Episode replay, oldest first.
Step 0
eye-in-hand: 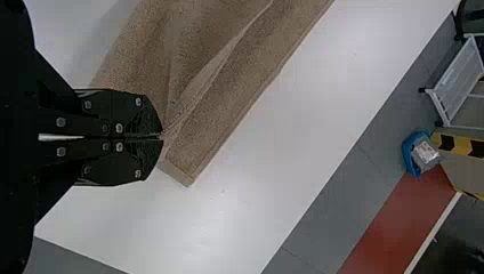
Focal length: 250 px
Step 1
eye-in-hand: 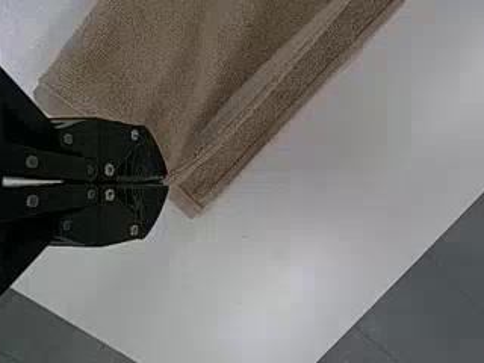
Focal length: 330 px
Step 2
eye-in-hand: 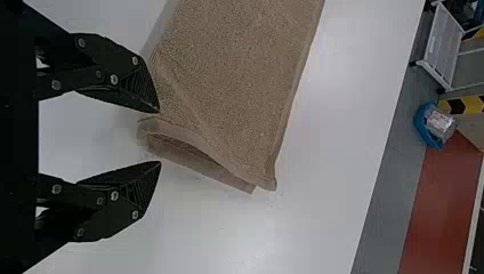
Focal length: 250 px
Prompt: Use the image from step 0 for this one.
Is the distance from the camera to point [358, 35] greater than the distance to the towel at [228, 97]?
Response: Yes

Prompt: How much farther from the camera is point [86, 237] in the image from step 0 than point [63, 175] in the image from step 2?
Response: 0.081m

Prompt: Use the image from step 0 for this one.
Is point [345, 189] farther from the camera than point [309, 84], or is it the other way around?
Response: Point [345, 189]

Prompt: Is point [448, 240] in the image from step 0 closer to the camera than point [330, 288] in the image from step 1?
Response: No

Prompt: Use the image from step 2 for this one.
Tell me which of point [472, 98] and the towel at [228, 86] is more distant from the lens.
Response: Point [472, 98]

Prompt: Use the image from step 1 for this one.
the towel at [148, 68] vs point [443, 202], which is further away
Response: Point [443, 202]

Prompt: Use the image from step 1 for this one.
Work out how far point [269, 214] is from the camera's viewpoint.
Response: Approx. 0.298m

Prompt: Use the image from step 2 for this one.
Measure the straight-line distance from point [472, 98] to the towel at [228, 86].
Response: Approx. 2.207m

